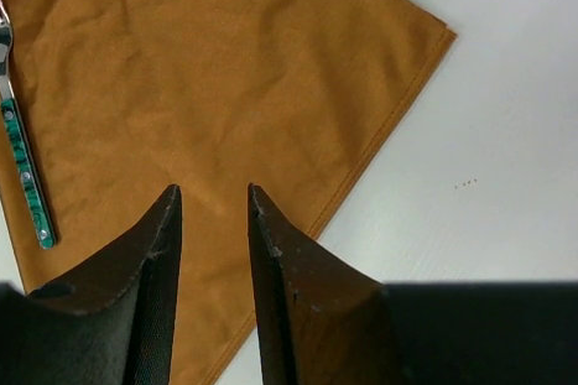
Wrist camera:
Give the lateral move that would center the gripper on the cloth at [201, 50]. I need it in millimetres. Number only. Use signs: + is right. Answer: -9
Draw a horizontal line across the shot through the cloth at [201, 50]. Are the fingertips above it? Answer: no
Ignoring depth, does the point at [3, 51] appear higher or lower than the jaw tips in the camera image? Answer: higher
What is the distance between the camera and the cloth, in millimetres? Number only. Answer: 333
